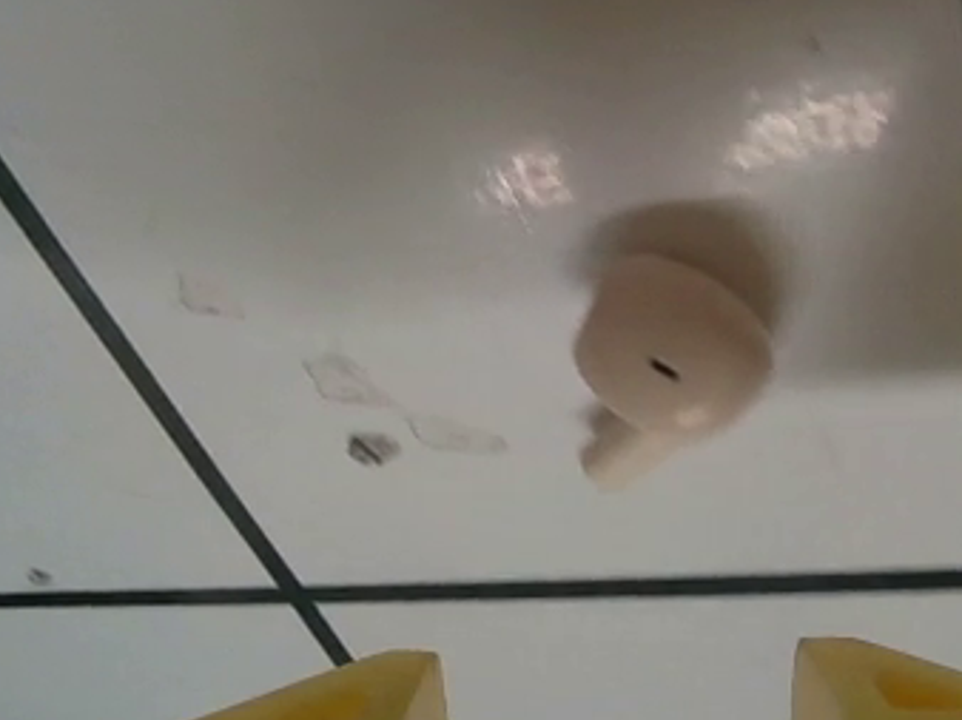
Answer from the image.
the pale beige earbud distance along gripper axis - 1 inch
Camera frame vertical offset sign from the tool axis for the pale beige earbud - up
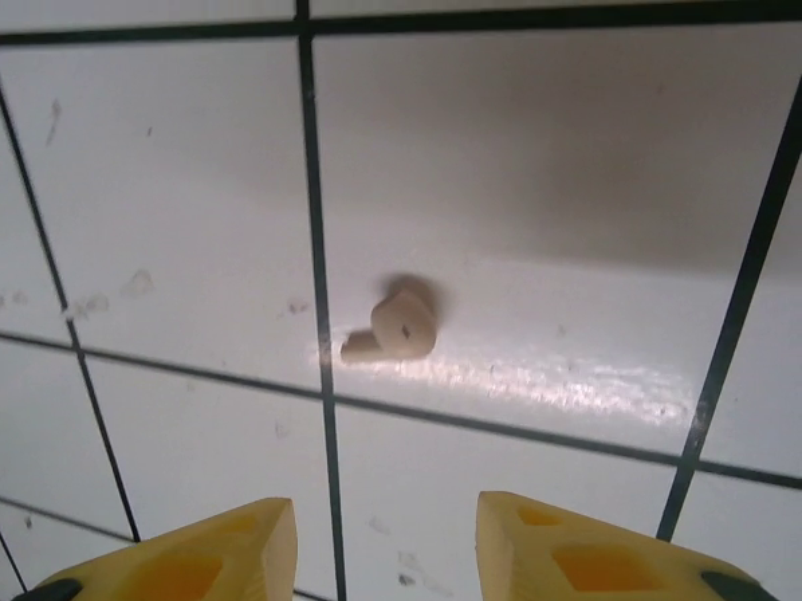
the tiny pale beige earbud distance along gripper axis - 2 inches
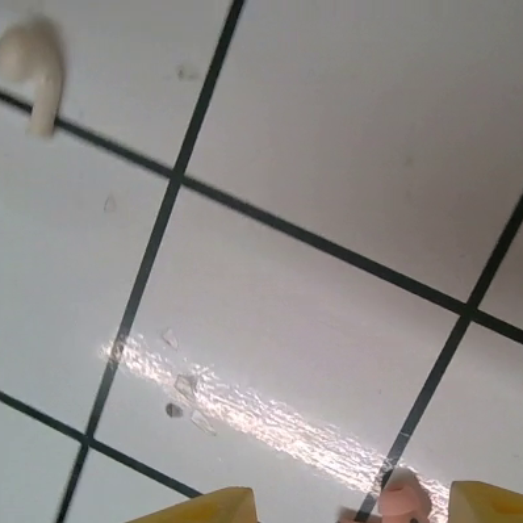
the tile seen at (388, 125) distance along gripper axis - 4 inches
